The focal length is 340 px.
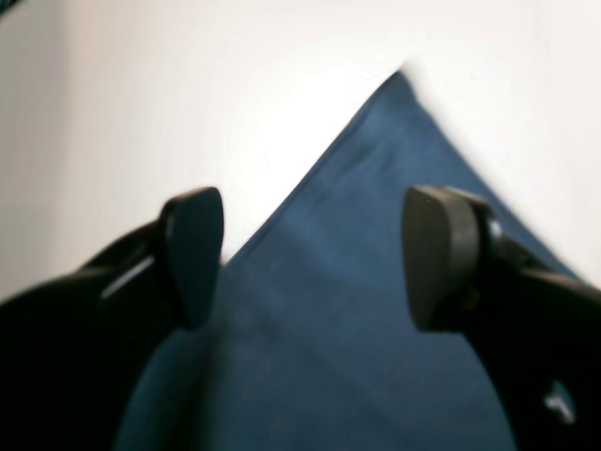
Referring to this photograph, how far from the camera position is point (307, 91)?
25.5cm

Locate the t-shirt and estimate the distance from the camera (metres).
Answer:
(348, 300), 0.236 metres

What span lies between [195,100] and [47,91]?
86 millimetres

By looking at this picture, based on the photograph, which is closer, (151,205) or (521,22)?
(151,205)

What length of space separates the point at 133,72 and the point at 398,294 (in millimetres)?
237

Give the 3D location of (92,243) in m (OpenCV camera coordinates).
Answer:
(-0.124, 0.011, 0.208)

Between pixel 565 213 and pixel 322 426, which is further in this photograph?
pixel 565 213

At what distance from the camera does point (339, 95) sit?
260 millimetres

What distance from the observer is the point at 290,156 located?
0.800 feet

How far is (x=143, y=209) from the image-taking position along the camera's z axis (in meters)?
0.22

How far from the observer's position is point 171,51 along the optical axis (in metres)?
0.24

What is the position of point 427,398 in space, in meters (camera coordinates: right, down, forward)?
(0.091, 0.124, 0.238)

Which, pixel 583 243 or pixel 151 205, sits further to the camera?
pixel 583 243

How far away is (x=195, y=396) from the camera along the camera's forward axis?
207mm

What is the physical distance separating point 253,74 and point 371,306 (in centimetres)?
18.6

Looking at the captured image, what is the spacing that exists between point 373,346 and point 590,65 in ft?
1.22

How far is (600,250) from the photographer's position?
0.31 m

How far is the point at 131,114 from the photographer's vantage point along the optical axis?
8.85 inches
